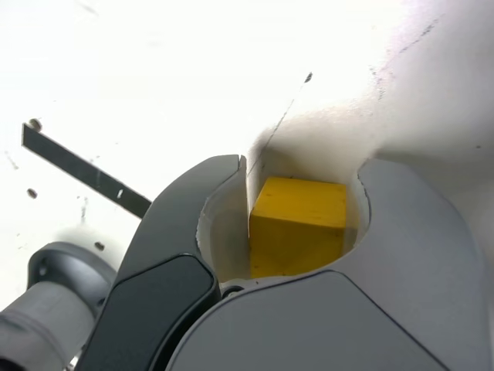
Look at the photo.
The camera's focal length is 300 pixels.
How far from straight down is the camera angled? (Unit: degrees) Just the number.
32
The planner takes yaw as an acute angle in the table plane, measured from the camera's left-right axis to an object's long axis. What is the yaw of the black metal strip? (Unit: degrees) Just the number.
26
